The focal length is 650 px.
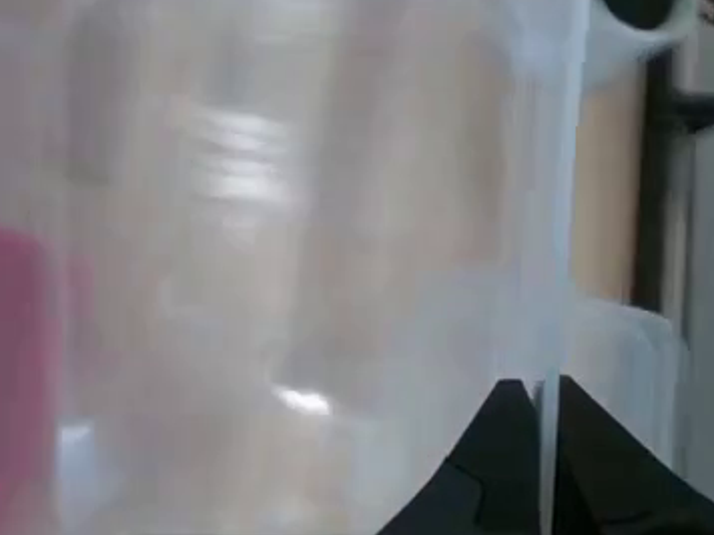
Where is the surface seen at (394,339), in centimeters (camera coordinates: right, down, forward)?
(1.8, 3.4, 30.7)

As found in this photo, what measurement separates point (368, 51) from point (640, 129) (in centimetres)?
26.8

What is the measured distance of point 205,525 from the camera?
30.0 centimetres

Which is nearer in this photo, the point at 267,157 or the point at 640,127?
the point at 267,157

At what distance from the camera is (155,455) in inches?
11.98

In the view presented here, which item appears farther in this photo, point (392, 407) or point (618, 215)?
point (618, 215)

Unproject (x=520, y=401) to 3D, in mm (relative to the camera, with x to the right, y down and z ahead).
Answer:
(24, 19, 91)

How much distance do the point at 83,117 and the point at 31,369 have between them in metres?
0.12

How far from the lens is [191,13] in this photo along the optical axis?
1.049 ft

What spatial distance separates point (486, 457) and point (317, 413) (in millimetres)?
240

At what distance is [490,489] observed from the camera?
65 mm

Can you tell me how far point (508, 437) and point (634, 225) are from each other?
0.43 m

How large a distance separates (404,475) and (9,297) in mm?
200

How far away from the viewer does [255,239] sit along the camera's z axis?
0.31 meters

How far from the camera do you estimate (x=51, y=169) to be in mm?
323

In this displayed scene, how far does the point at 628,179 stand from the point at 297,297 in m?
0.29

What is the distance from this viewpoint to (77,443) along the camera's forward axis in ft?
1.02

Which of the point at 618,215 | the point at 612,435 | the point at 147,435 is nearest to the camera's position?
the point at 612,435

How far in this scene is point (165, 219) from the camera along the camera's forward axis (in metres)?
0.31

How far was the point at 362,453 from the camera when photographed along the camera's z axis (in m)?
0.30

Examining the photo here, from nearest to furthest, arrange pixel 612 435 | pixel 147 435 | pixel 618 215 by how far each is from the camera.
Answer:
pixel 612 435 → pixel 147 435 → pixel 618 215

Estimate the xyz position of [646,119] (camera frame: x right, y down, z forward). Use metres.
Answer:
(0.226, -0.117, 0.485)

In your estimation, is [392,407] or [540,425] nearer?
[540,425]
